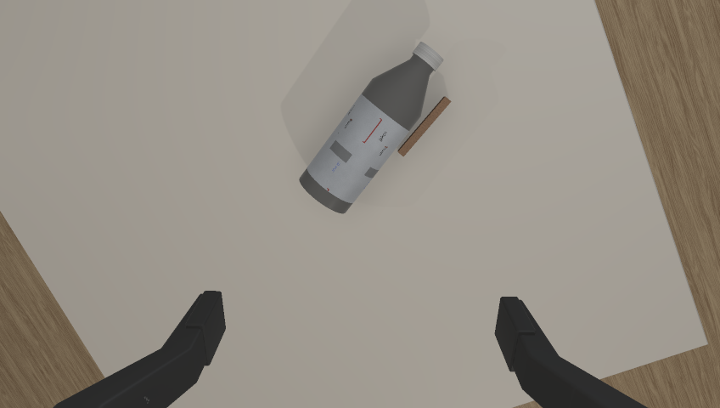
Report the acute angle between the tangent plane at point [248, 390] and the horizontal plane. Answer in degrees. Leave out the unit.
0
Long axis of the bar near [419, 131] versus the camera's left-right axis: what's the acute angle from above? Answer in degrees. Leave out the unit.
50
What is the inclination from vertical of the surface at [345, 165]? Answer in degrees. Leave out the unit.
89
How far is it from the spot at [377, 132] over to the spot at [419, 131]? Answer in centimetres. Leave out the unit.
6
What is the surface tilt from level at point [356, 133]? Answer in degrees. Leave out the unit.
20
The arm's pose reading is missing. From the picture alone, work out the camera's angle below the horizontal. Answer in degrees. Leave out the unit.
76
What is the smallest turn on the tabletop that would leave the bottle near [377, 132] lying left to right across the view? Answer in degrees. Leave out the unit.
53
